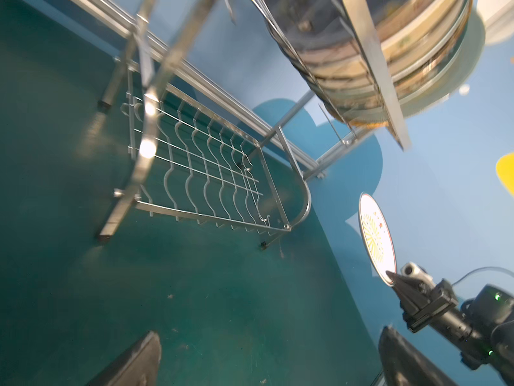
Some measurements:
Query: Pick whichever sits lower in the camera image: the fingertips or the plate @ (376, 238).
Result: the fingertips
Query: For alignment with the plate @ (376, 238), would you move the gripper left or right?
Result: right
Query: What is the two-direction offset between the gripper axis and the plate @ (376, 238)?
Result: 215 mm to the right, 161 mm down
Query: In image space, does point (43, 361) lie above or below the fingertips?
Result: below
